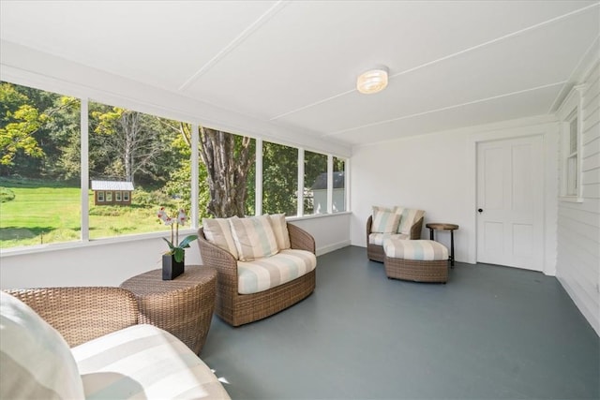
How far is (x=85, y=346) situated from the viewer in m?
1.14

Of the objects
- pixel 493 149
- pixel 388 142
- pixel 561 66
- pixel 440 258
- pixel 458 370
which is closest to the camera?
pixel 458 370

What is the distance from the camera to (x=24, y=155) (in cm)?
196

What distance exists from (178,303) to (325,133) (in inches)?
144

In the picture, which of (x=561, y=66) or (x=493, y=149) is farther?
(x=493, y=149)

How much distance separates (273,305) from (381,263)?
241cm

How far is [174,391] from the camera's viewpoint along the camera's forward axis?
2.87 feet

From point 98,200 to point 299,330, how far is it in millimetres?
2223

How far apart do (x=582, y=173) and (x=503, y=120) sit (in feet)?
5.25

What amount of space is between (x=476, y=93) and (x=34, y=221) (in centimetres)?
443

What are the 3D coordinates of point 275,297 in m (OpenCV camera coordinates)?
(-0.24, 0.94, 2.33)

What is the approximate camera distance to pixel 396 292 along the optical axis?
2.90m

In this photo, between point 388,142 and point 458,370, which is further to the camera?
point 388,142

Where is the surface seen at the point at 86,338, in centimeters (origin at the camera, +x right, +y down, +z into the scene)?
(-110, 72, 125)

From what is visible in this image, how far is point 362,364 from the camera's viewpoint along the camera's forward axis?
168 cm

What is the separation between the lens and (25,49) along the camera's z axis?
1.89 meters

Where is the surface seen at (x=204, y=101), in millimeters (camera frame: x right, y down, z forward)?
(-1157, -1197, 2939)

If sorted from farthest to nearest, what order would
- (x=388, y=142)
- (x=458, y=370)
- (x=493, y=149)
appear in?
(x=388, y=142)
(x=493, y=149)
(x=458, y=370)

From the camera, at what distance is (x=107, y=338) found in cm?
117

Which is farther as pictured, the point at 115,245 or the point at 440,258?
the point at 440,258

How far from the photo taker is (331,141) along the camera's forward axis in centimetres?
503

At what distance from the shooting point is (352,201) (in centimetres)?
558

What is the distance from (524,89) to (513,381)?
2.79m
